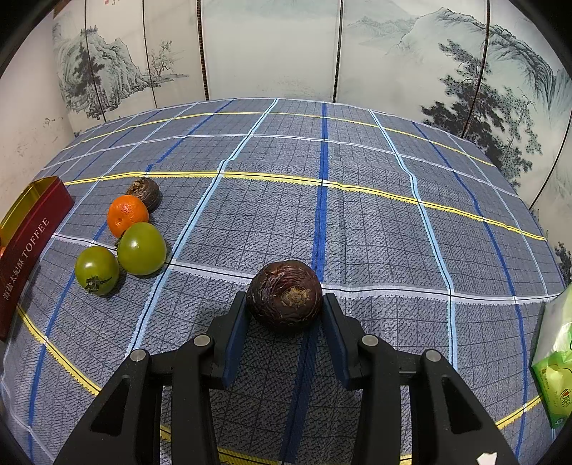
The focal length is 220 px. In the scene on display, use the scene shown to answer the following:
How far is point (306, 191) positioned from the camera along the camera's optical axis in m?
0.19

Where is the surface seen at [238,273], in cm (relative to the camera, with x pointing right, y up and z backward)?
(-2.9, -2.0, -14.0)

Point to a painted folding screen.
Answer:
[272, 47]

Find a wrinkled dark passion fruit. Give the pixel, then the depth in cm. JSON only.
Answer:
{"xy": [284, 295], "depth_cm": 10.2}

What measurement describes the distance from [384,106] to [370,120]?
0.40 metres

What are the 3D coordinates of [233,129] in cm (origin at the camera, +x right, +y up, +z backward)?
(-7.6, 17.0, -29.3)

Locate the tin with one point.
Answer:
(25, 243)

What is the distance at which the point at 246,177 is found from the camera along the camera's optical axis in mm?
207

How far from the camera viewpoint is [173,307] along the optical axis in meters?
0.12

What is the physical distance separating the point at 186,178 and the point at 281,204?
0.365 ft

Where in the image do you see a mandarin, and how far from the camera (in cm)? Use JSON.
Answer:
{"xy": [127, 215], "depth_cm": 13.8}

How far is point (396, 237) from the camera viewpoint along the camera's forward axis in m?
0.16

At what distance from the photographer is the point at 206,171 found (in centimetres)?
21.6

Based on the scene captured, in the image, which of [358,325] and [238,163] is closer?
[358,325]

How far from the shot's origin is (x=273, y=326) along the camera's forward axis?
0.10m

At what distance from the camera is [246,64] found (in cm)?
58.9

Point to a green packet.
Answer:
[554, 368]

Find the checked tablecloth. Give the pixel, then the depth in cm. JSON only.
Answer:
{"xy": [358, 215], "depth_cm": 17.4}

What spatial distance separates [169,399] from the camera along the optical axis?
0.09 meters

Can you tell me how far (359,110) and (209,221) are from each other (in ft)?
1.33

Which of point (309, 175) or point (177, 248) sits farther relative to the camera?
point (309, 175)

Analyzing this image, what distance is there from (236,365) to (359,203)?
161 mm

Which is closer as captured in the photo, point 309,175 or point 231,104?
point 309,175
